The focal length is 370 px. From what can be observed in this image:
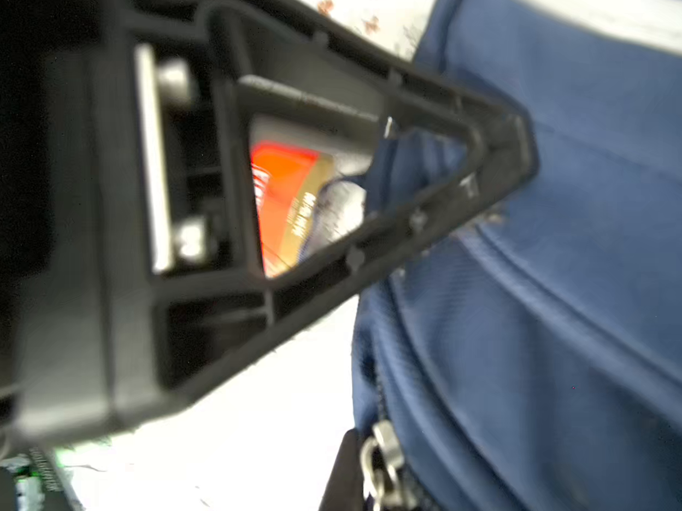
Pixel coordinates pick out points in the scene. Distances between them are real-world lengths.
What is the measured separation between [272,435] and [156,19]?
0.678ft

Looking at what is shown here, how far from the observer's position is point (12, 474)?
0.309 m

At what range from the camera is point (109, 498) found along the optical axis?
0.907 ft

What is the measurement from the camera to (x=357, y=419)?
0.332 ft

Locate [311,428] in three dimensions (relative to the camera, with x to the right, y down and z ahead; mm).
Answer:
(-15, 88, 208)

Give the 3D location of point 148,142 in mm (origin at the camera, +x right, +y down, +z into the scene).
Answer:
(-29, -16, 59)

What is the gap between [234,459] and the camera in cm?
23.0

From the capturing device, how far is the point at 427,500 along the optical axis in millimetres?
75

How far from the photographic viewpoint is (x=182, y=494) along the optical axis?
245 mm

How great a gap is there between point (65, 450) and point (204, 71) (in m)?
0.347

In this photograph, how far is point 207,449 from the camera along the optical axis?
241mm

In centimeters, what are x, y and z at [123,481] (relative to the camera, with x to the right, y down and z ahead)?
(-14.5, 14.3, 27.2)

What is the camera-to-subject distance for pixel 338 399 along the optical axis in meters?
0.203

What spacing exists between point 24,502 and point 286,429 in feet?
0.745

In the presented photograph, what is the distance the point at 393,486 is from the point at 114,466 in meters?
0.279

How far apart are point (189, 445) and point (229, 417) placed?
3.6cm

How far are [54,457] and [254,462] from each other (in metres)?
0.193

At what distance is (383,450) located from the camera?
3.32 inches
